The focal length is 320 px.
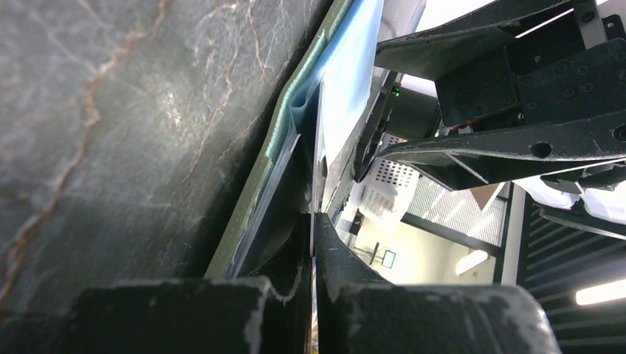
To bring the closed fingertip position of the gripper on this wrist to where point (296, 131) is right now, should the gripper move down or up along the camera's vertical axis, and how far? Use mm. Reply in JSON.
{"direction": "up", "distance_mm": 34}

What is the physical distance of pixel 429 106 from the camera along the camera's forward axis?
15.18 inches

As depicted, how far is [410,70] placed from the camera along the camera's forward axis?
208 millimetres

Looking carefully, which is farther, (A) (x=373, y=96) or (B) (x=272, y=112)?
(A) (x=373, y=96)

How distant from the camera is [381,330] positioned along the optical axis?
30 mm

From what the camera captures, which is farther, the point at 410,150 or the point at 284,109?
the point at 410,150

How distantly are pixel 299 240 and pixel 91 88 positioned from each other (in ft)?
0.25

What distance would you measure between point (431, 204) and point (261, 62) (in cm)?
468.8

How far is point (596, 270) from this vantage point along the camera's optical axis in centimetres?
299.3

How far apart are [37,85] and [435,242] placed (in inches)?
198.63

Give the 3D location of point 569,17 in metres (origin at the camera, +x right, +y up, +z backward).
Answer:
(0.144, 0.092, -0.182)

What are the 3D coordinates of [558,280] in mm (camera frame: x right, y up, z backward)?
(2537, -1084, -3333)

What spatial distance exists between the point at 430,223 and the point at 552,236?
4.523 feet

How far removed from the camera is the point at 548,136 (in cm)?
15.7

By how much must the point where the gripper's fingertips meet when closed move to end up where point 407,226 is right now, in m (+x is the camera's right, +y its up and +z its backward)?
(1.321, -0.693, -4.575)

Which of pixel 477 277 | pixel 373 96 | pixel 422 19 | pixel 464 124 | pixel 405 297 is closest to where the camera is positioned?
pixel 405 297

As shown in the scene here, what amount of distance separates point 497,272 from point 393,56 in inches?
179.44

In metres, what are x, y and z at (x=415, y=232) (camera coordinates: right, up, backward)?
(1.437, -0.809, -4.713)

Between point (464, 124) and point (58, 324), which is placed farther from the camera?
point (464, 124)

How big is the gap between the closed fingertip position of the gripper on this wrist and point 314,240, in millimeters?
43

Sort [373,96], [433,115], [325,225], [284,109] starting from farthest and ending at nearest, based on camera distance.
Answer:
[433,115], [373,96], [325,225], [284,109]

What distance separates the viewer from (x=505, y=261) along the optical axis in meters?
3.98

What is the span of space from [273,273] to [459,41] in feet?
0.56

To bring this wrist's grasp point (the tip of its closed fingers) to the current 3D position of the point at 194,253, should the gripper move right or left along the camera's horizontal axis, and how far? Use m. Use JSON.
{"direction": "left", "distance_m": 0.029}

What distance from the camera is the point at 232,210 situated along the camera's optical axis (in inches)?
3.61

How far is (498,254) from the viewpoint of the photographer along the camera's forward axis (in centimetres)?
409.6

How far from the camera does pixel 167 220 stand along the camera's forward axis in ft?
0.21
